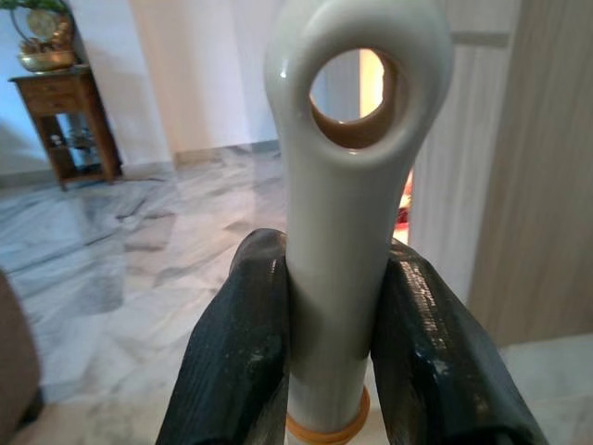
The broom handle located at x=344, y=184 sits six centimetres from the camera.
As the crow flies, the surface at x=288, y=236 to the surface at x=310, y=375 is three centimetres.
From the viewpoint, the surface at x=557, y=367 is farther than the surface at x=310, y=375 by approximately eighty-seven centimetres.
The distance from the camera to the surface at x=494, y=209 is eighty-three centimetres.
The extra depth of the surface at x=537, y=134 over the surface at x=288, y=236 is seventy centimetres.
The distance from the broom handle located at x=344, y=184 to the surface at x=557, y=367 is one hundred sixteen centimetres.
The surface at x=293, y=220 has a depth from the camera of seven centimetres.
